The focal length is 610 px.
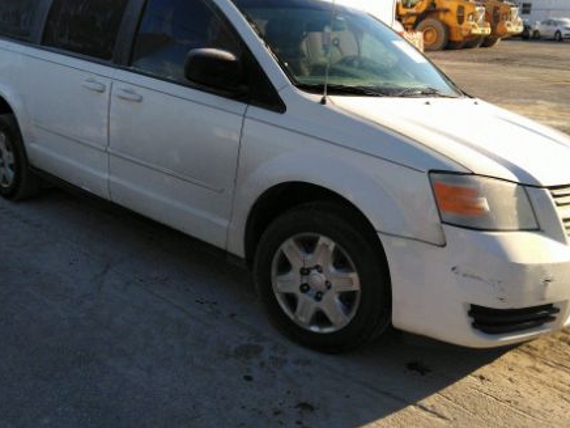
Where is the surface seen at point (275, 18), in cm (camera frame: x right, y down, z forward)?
(-6, -111, 340)

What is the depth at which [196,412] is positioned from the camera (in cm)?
260

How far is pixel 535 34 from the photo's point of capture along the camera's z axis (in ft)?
133

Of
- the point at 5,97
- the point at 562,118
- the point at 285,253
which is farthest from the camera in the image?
the point at 562,118

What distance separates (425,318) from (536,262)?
51cm

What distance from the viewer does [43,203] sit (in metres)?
5.00

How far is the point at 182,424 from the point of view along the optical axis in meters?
2.52

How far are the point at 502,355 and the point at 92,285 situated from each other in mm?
2342

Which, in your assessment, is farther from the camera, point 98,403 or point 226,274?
point 226,274

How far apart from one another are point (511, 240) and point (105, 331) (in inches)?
80.6

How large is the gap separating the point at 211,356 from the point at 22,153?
8.68ft

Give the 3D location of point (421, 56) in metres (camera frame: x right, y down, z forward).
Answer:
(0.93, -1.07, 4.06)

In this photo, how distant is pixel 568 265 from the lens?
2.56 meters

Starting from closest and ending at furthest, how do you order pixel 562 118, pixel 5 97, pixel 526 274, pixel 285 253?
pixel 526 274, pixel 285 253, pixel 5 97, pixel 562 118

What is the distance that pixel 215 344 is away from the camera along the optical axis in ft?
10.2

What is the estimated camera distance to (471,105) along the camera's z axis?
11.4 ft

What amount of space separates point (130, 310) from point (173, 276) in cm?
47

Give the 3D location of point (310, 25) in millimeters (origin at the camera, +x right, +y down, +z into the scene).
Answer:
(151, -1115, 3527)

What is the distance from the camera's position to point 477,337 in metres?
2.61

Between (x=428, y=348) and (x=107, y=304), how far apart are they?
1793 mm

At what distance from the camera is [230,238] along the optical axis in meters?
3.28

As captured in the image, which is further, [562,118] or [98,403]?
[562,118]

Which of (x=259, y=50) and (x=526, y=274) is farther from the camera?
(x=259, y=50)
